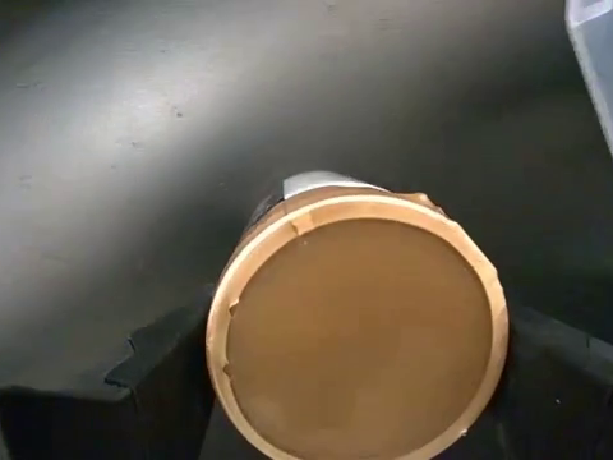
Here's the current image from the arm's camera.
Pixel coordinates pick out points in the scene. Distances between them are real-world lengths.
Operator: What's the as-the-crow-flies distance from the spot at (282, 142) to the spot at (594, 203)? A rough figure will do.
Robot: Approximately 17 centimeters
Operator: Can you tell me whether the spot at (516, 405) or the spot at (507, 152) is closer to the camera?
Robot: The spot at (516, 405)
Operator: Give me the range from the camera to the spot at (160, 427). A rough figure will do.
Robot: Approximately 7 centimeters
